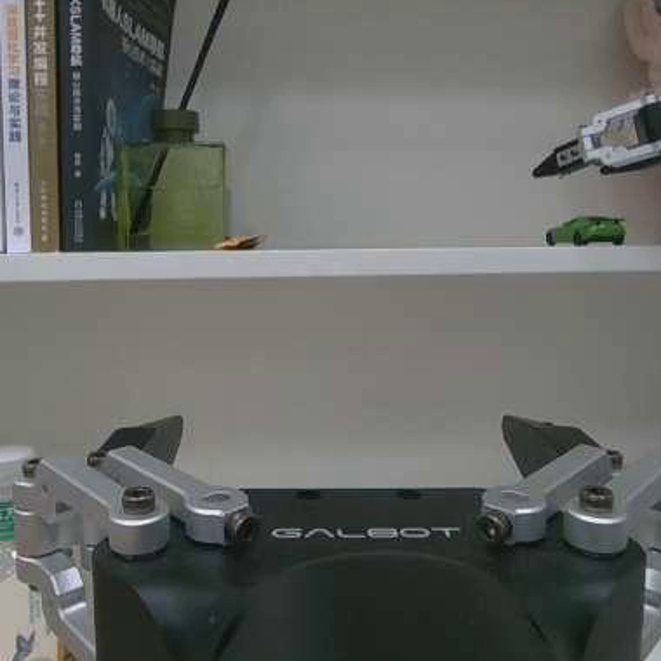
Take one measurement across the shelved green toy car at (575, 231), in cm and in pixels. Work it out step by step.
True size ≈ 6.8 cm
Edges: (547, 231), (625, 231)
Size in pixels = 625 - 547 = 78 px
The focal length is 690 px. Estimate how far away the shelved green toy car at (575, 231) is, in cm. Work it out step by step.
Depth = focal length × true size / size in pixels = 690 × 6.8 / 78 = 60.2 cm
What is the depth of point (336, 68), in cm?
69.8
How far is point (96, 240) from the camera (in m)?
0.511
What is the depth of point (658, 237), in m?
0.742
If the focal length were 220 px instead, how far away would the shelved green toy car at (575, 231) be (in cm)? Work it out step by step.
Depth = focal length × true size / size in pixels = 220 × 6.8 / 78 = 19.2 cm
